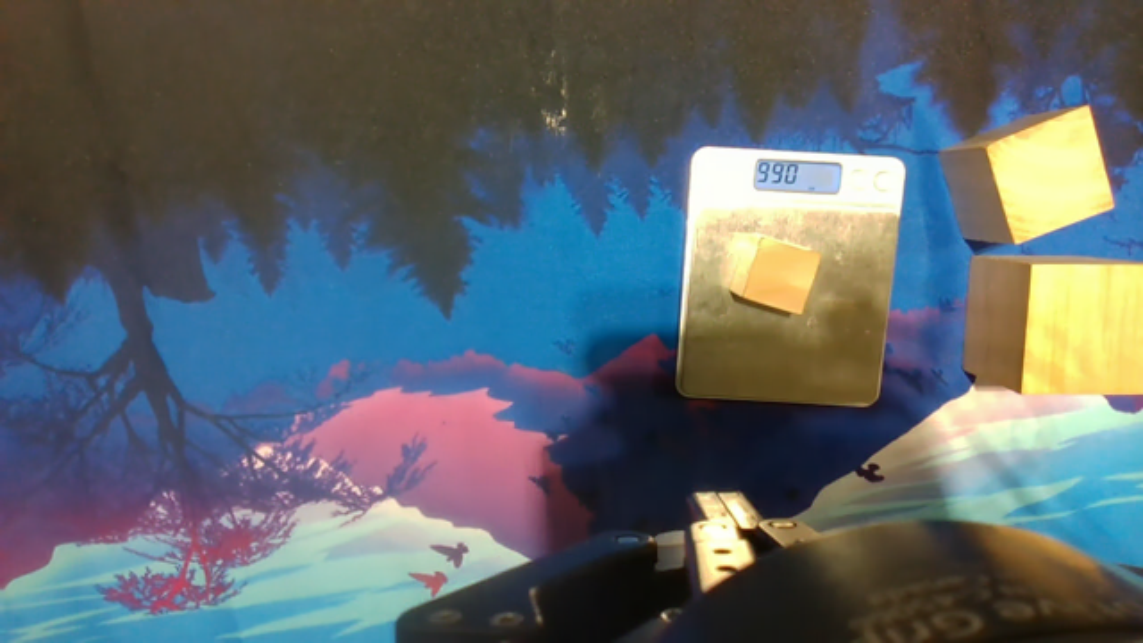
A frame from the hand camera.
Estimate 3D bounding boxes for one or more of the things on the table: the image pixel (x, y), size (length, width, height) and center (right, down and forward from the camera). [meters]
- digital kitchen scale: [790, 259], [0.126, 0.105, 0.047], [0.109, -0.019, 0.394] m

